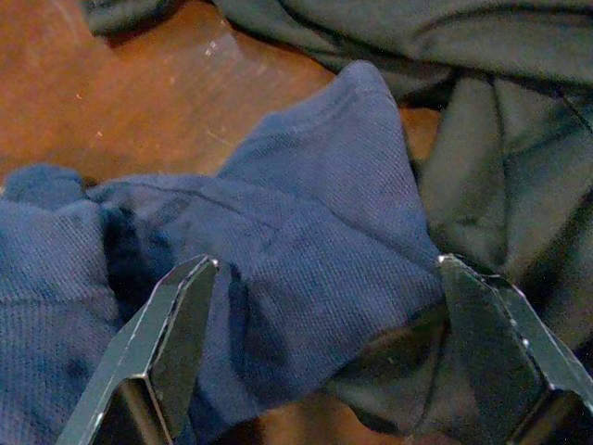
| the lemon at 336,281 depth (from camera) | can't see any lemon |
| pixel of the navy blue garment | 306,233 |
| pixel 90,154 vs pixel 564,135 farther | pixel 90,154 |
